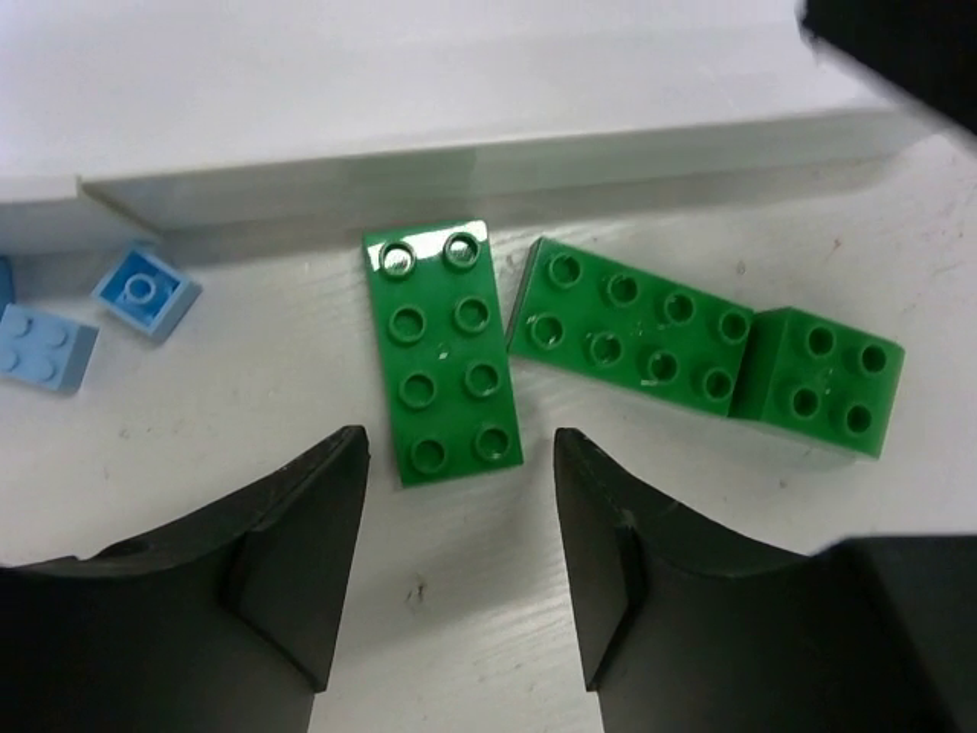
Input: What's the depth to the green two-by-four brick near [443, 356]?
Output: 14.8 centimeters.
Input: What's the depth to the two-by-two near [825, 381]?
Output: 15.4 centimeters.
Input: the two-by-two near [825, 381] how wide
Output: 4.1 centimeters.
